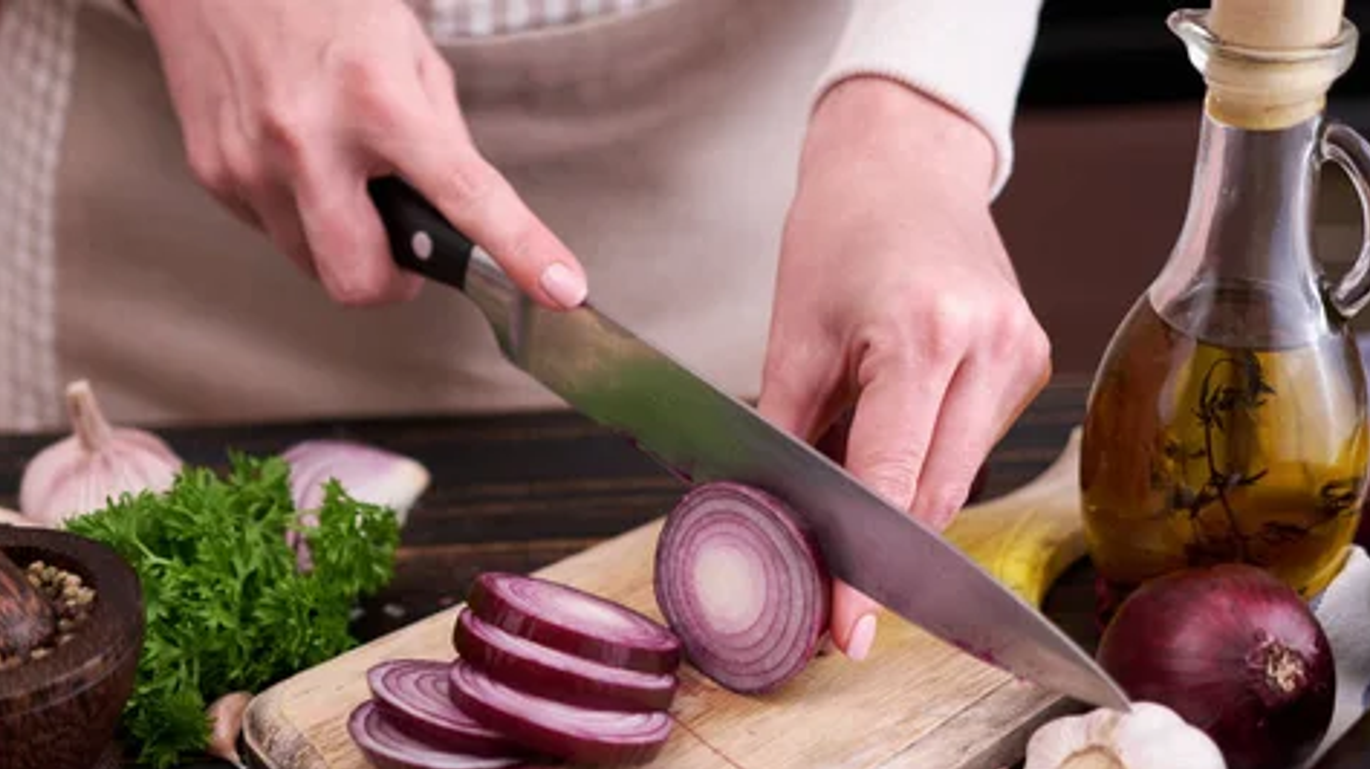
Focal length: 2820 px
Find the depth of the knife seen at (x=747, y=455). Tell me briefly.
The depth is 890 mm.
If you measured the whole red onion seen at (x=1229, y=666) with a tape, what would you get along its longest side? Tell me briefly.
69 mm end to end.
Across, is the green herb bunch seen at (x=235, y=591) bigger than 300 mm?
Nope
What is the distance between the camera and the green herb bunch seen at (x=235, y=591)? Tell me briefly.
914 mm.
What depth would a depth sensor at the camera report for the whole red onion seen at (x=1229, y=666)? Tell me briefly.
It's roughly 818 mm from the lens.
